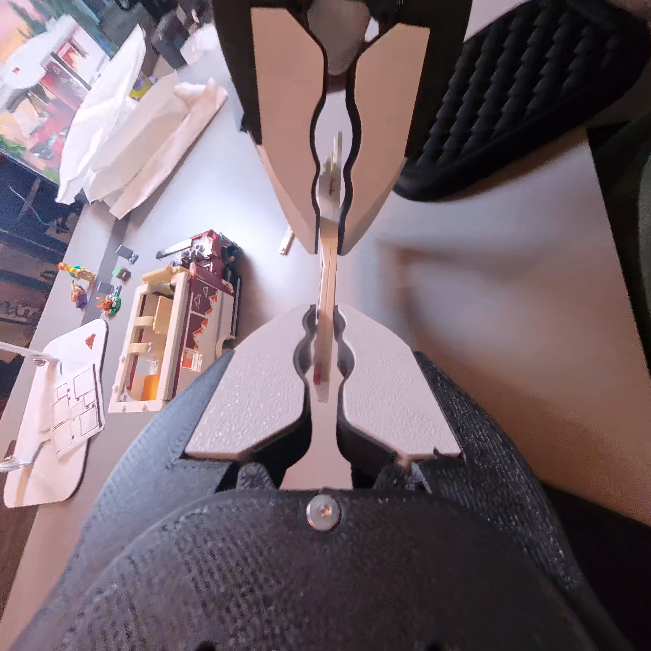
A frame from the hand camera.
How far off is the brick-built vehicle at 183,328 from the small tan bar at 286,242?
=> 5.1 inches.
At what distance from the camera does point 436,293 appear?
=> 8.0 inches.
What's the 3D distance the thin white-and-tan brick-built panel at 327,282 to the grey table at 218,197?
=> 12.0 inches.
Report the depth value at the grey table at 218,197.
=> 14.2 inches.
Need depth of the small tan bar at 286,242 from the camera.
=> 11.0 inches.
